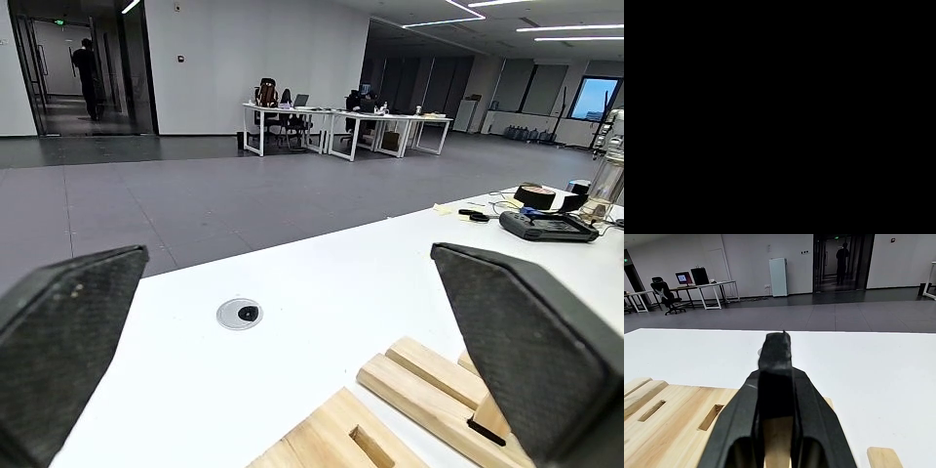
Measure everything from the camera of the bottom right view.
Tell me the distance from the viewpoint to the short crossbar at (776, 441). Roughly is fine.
7 centimeters
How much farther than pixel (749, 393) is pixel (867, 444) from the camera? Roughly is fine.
7 centimeters
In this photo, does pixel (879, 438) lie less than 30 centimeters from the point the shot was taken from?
yes
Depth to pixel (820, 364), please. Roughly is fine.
26 centimeters
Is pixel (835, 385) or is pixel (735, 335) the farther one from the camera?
pixel (735, 335)
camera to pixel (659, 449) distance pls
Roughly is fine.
13 centimeters
